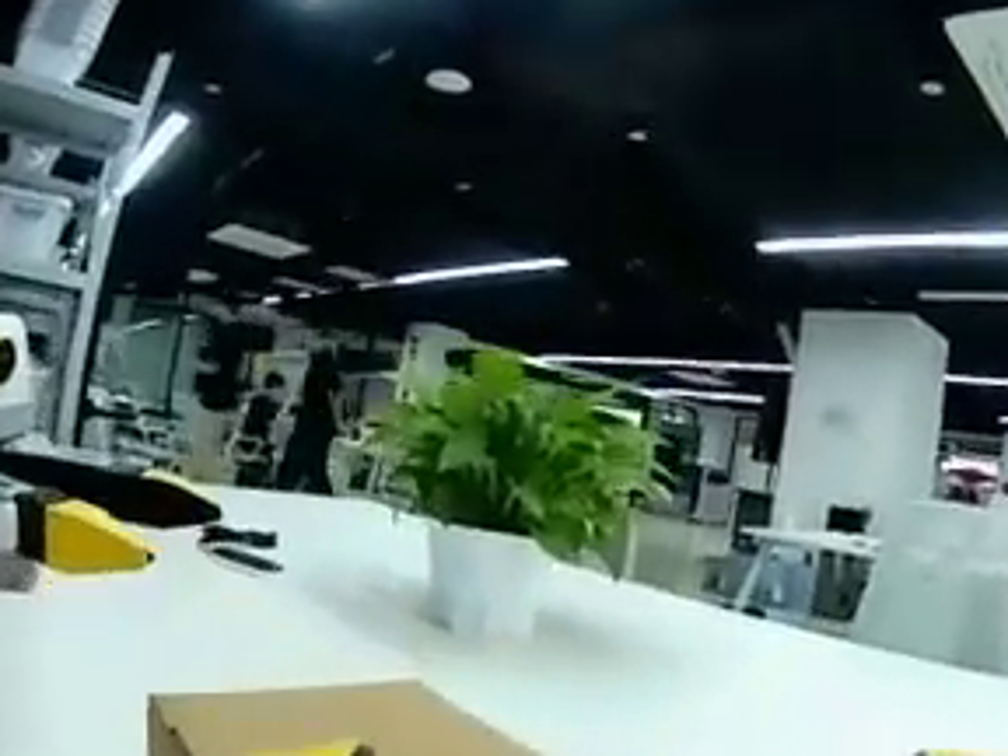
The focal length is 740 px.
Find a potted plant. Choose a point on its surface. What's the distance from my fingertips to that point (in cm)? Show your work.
Where the fingertips would meet: at (678, 727), depth: about 12.8 cm
Potted plant: at (523, 467), depth: about 81.7 cm
Ahead = object depth - fingertip depth = 81.7 - 12.8 = 68.9 cm
Right of the fingertips: about -11.6 cm
Down from the fingertips: about -0.9 cm
Total distance = sqrt(ahead^2 + right^2 + down^2) = sqrt(68.9^2 + (-11.6)^2 + (-0.9)^2) = 69.9 cm
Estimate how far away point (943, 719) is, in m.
0.72
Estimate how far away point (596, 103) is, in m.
3.17
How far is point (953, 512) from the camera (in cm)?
114.5
